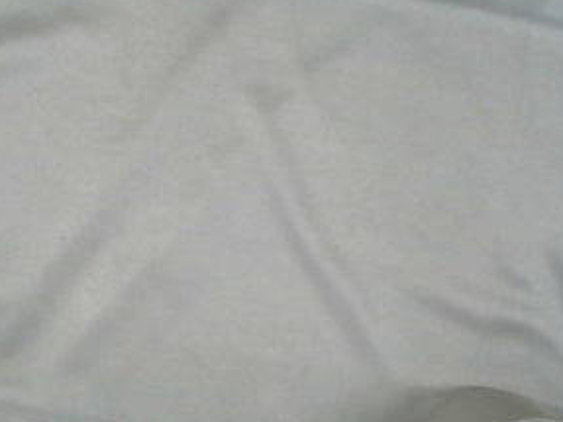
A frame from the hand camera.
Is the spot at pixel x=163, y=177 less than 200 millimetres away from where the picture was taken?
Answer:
no
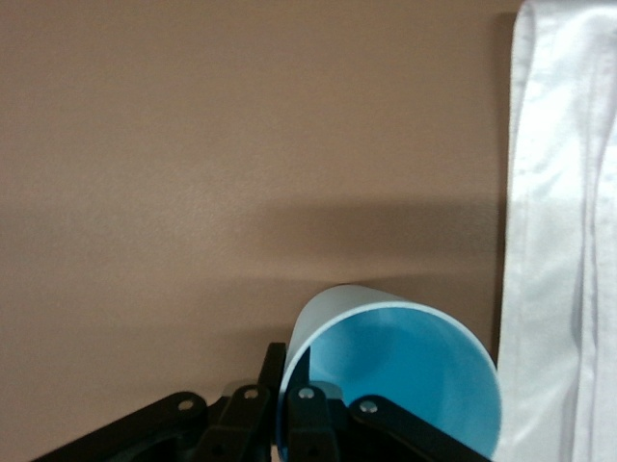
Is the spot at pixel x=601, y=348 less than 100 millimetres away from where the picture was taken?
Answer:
no
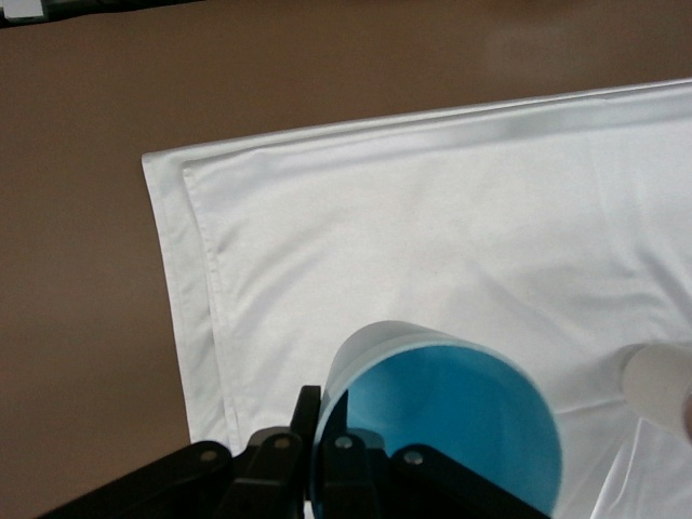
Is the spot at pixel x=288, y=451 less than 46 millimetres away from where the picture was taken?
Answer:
no
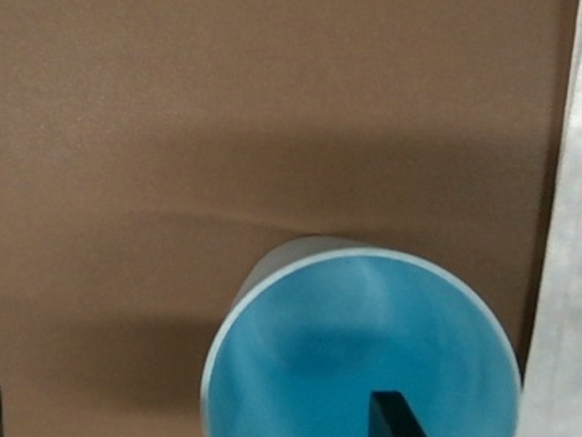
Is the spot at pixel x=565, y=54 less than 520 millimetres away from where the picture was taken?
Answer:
yes
